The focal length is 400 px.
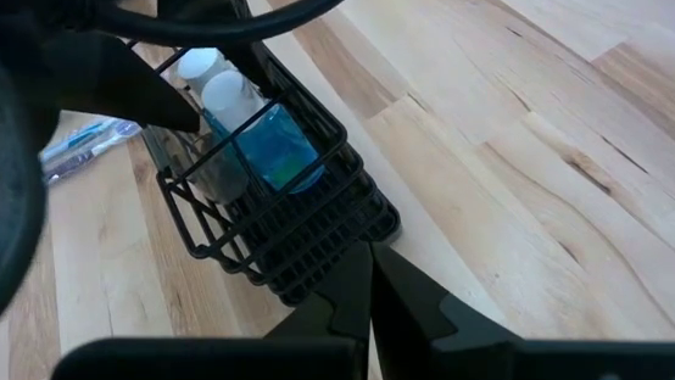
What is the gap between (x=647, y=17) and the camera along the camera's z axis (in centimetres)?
23.6

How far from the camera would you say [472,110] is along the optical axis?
24.9cm

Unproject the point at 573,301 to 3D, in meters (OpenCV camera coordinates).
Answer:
(0.111, 0.053, 0.187)

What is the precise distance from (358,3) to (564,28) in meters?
0.155

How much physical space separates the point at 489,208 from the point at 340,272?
158 millimetres

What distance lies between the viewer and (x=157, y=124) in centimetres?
17.6

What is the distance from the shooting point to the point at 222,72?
191mm

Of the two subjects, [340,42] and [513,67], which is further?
[340,42]

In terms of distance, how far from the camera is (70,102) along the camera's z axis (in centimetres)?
14.3

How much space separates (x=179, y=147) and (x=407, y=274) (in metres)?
0.141

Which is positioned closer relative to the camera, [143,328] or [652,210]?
[652,210]

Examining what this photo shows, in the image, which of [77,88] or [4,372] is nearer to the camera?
[77,88]

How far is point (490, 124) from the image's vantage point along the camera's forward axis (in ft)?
0.787

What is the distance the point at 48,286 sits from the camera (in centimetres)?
30.3

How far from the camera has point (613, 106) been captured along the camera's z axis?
221 mm

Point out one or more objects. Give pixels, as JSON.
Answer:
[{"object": "caddy", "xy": [272, 214]}]

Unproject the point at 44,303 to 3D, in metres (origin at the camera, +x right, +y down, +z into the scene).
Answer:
(-0.223, 0.087, 0.296)

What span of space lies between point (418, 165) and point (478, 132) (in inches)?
1.60
